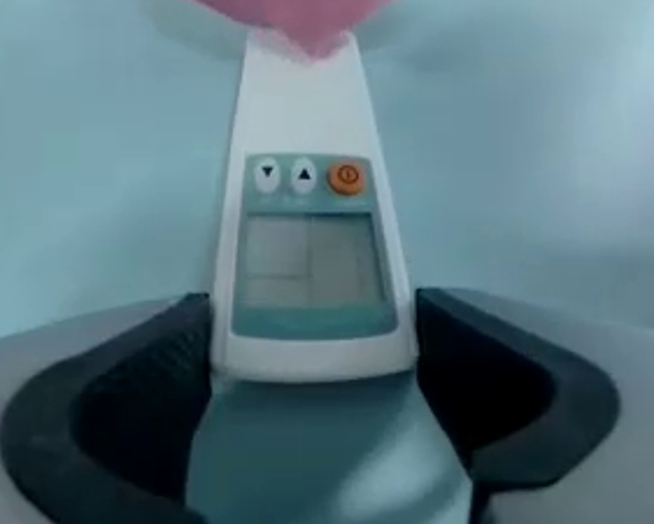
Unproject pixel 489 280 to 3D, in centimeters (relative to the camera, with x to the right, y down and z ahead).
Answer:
(5.8, 0.9, 12.6)

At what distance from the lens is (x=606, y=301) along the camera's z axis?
0.125 meters

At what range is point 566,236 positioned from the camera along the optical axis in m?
0.135

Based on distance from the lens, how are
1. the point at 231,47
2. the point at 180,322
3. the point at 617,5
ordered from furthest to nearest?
the point at 617,5 → the point at 231,47 → the point at 180,322

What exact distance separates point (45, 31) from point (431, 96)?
0.780ft

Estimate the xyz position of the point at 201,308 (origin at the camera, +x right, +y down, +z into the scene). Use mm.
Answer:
(-31, 13, 91)

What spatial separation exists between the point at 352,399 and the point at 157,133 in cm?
12.3

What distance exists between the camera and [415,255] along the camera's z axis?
0.416ft

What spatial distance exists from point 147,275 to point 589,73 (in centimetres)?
27.7

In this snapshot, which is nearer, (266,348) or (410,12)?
(266,348)

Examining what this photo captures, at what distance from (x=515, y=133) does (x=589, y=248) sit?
0.064m

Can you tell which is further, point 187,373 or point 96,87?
point 96,87

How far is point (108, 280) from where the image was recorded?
11.0 cm

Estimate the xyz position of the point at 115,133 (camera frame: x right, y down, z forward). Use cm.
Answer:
(-9.2, -4.9, 12.9)

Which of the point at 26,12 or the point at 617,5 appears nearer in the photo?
the point at 26,12

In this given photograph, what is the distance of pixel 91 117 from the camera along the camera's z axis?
130mm

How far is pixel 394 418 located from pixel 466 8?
258mm

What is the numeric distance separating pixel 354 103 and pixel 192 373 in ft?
0.380

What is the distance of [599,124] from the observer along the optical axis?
0.163 m

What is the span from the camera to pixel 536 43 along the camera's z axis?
190mm

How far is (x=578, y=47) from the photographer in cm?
19.5

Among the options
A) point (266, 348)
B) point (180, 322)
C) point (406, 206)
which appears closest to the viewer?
point (180, 322)

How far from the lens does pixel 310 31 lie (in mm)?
113
